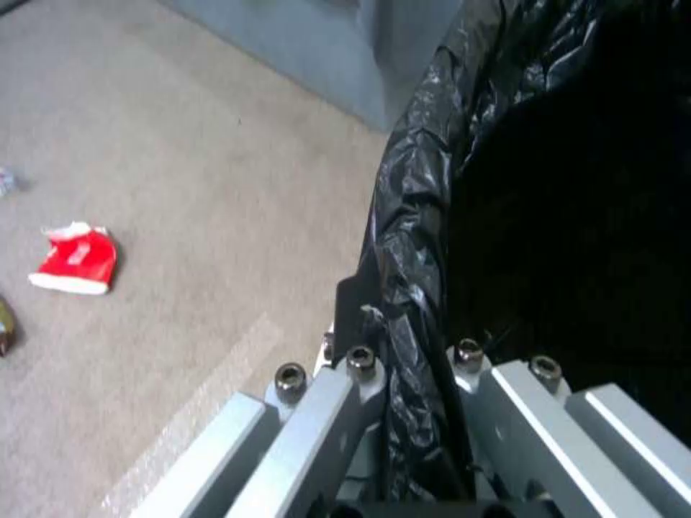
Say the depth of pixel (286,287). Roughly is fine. 53 centimetres
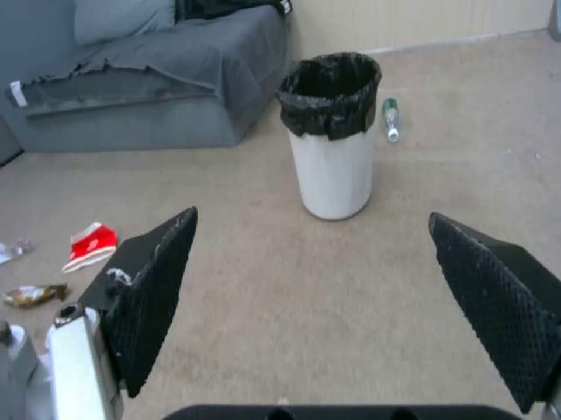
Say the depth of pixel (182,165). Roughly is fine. 113 centimetres
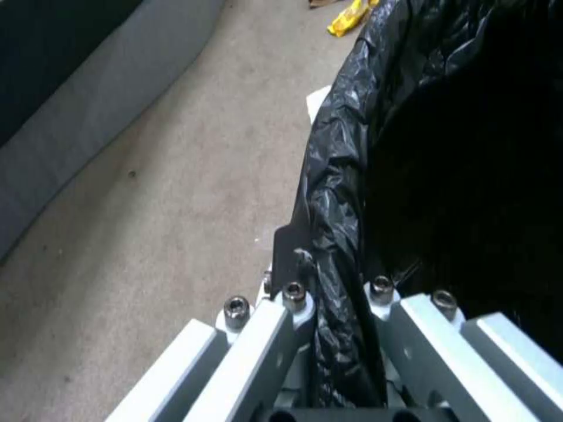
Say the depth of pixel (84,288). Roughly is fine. 55 centimetres
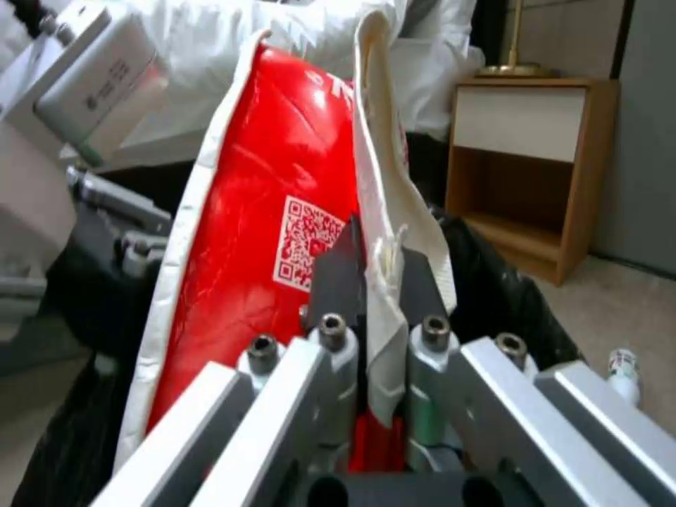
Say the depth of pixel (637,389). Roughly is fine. 59 centimetres
